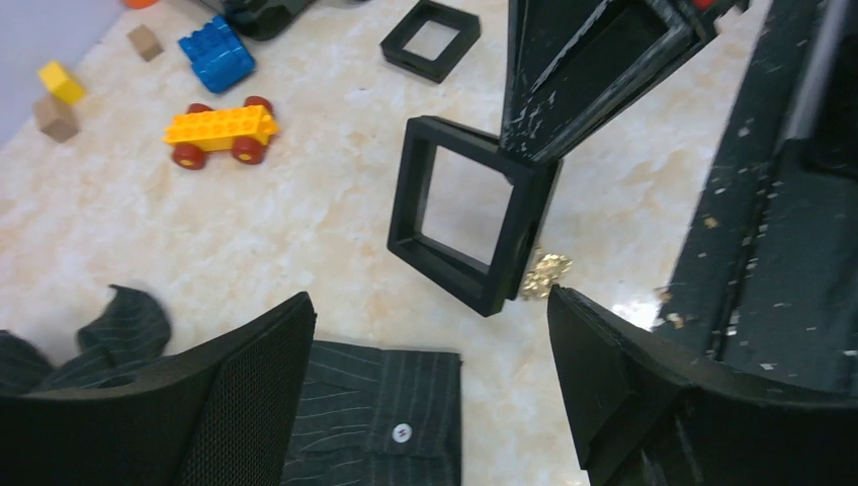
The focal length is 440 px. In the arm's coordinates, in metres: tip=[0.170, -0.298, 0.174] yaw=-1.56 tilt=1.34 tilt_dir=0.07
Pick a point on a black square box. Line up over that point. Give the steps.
Black square box: at (481, 284)
Spot straight below the gripper: (495, 377)
Error right in the image ≈ 0.009 m (as if seen from straight overhead; perspective puts the point's pixel left of the landing spot)
Error up in the image ≈ 0.022 m
Image right, in the arm's axes = (cos(yaw), sin(yaw)) = (cos(-1.56), sin(-1.56)) = (0.011, -1.000)
Image up, in the arm's axes = (-sin(yaw), cos(yaw)) = (1.000, 0.011)
Move = error right × image right + error up × image up = 0.009 × (0.011, -1.000) + 0.022 × (1.000, 0.011) = (0.022, -0.009) m
Goal = tip + move = (0.170, -0.298) + (0.022, -0.009) = (0.192, -0.307) m
Length of the move = √(0.022² + (-0.009)²) = 0.024 m
Lined up to begin with (within 0.02 m)? 0.024 ≥ 0.02, so no
